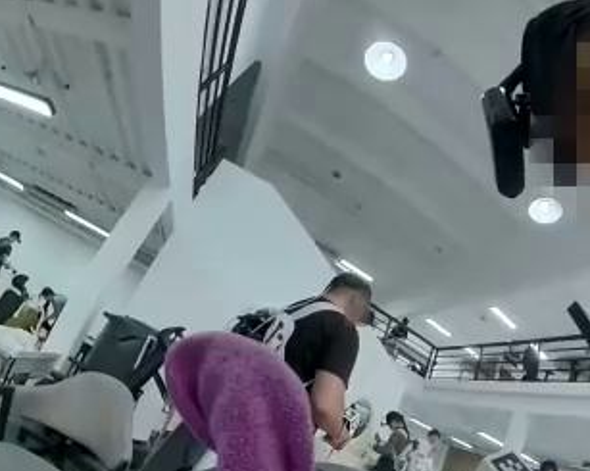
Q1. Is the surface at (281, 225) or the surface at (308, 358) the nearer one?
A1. surface at (308, 358)

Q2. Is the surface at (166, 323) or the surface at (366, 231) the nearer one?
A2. surface at (166, 323)

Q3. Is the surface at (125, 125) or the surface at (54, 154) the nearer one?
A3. surface at (125, 125)

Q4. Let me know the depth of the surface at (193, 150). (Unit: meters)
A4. 3.00

